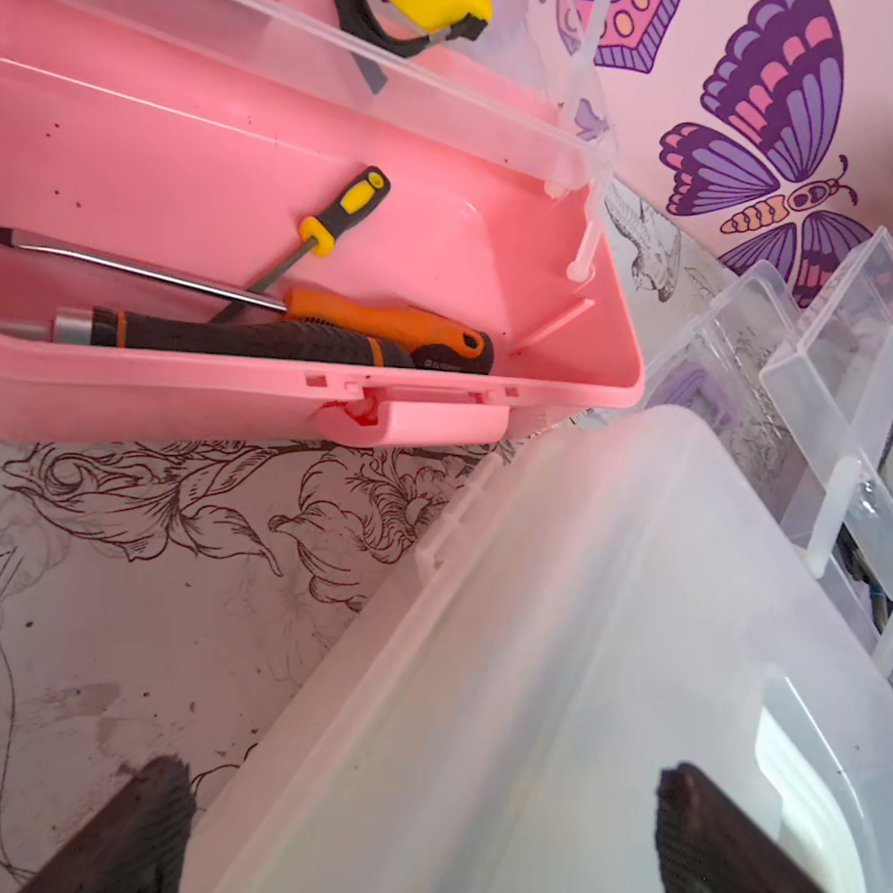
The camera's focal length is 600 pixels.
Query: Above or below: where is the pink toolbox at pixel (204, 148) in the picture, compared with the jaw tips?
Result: The pink toolbox at pixel (204, 148) appears above the jaw tips in the picture.
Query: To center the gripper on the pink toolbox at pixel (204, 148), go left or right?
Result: Left.
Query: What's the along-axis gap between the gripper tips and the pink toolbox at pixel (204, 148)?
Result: 22.7 centimeters ahead.
